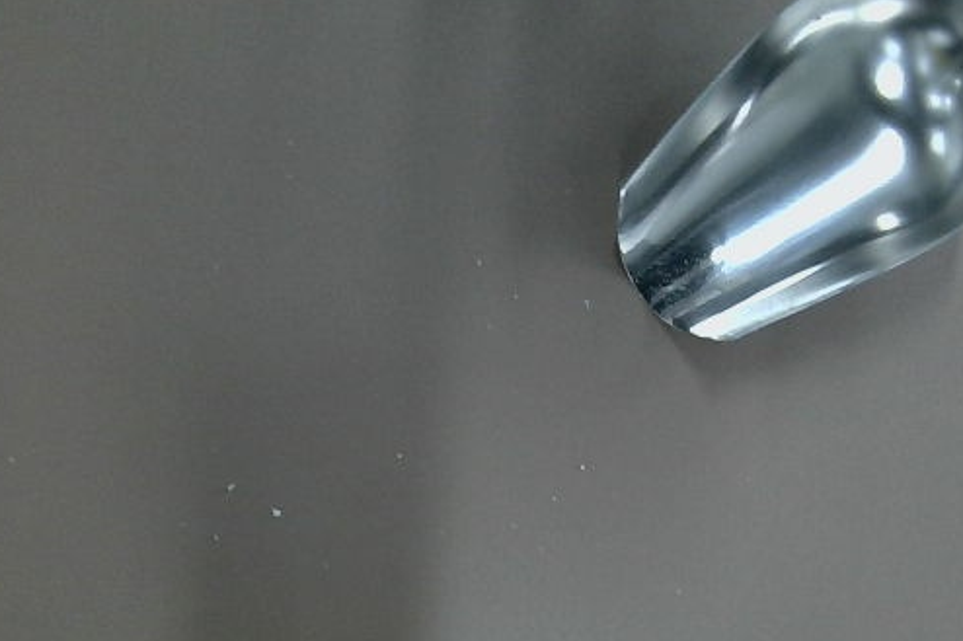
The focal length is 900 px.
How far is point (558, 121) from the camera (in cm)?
34.2
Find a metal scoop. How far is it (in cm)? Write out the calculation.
Location: (831, 164)
Opposite edges: (758, 37), (953, 233)
Size in pixels = √((953 − 758)² + (233 − 37)²) = 276 px
Actual size ≈ 9.7 cm
Depth = focal length × actual size ÷ size in pixels = 900 × 9.7 ÷ 276 = 31.6 cm
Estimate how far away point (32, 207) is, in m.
0.335
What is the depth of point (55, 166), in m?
0.334
